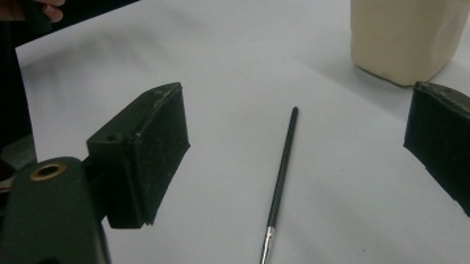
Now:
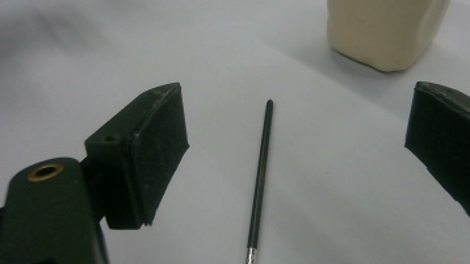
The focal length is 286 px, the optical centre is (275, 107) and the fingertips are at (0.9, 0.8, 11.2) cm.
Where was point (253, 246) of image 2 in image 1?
[271, 225]
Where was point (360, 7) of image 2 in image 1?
[378, 27]
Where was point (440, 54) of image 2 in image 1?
[459, 72]
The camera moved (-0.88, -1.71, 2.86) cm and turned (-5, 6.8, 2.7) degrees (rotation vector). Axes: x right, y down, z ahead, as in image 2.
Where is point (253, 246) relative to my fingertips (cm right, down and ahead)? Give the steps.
In image 1: (271, 225)
Lens distortion: small
Without the rotation = (271, 225) rotated by (5, -6.8, -2.7) degrees = (242, 198)
Parallax in y = 198 − 246 = -48 px
Pixels from centre = 198 − 107 = 91 px
Depth = (focal length × move down − pixels from centre × move ahead) / parallax = (286 × (-1.71) − 91 × 2.86) / (-48) = (-489.06 − 260.26) / (-48) = -749.32 / (-48) = 15.6 cm
Right of the camera = (x − centre x) × depth / focal length = (253 − 275) × 15.6 / 286 = -1.2 cm
Down from the camera = (y − centre y) × depth / focal length = (246 − 107) × 15.6 / 286 = 7.6 cm
Offset = (right, down, depth) − fingertips = (-1.2, 7.6, 15.6) − (0.9, 0.8, 11.2) = (-2.1, 6.8, 4.4) cm
Between the fingers? no
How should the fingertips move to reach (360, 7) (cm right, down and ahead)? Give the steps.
In image 1: (378, 27)
Lens distortion: small
Without the rotation = (378, 27) rotated by (5, -6.8, -2.7) degrees = (339, -1)
Parallax in x = 339 − 360 = -21 px
Pixels from centre = 339 − 275 = 64 px
Depth = (focal length × move right − pixels from centre × move ahead) / parallax = (286 × (-0.88) − 64 × 2.86) / (-21) = (-251.68 − 183.04) / (-21) = -434.72 / (-21) = 20.7 cm
Right of the camera = (x − centre x) × depth / focal length = (360 − 275) × 20.7 / 286 = 6.2 cm
Down from the camera = (y − centre y) × depth / focal length = (7 − 107) × 20.7 / 286 = -7.2 cm
Offset = (right, down, depth) − fingertips = (6.2, -7.2, 20.7) − (0.9, 0.8, 11.2) = (5.3, -8.0, 9.5) cm
Between the fingers? no
